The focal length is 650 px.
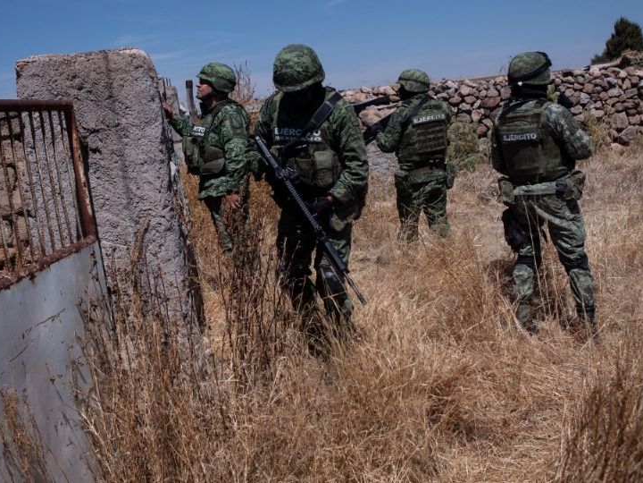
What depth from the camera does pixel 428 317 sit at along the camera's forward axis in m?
3.65

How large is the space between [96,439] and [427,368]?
135 cm

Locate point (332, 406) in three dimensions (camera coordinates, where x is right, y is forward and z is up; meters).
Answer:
(0.04, 2.61, -0.66)

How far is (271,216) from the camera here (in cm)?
595

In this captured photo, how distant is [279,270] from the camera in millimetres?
3276

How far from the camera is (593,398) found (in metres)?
1.98

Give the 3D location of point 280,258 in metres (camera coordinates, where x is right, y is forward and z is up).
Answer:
(-0.20, 3.22, -0.09)

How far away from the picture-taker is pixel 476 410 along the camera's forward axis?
2.78m

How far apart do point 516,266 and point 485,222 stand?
9.90ft

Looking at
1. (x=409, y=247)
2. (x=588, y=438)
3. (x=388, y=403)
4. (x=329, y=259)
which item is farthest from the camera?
(x=409, y=247)

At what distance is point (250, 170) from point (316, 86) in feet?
2.12

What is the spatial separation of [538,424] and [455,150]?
776 cm

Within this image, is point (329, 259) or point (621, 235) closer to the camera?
point (329, 259)

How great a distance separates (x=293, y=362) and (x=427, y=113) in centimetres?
337

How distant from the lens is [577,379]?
9.10ft

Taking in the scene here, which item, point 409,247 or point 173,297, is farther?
point 409,247

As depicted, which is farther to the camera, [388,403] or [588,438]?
[388,403]

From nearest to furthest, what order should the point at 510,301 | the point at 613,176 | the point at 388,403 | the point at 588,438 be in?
the point at 588,438 → the point at 388,403 → the point at 510,301 → the point at 613,176

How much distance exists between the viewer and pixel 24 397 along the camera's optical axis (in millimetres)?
1892

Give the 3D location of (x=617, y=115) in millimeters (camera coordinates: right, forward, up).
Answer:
(5242, 11611, 2224)

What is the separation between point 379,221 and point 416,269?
2413 millimetres

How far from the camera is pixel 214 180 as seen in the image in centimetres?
473

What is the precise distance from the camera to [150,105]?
258 centimetres
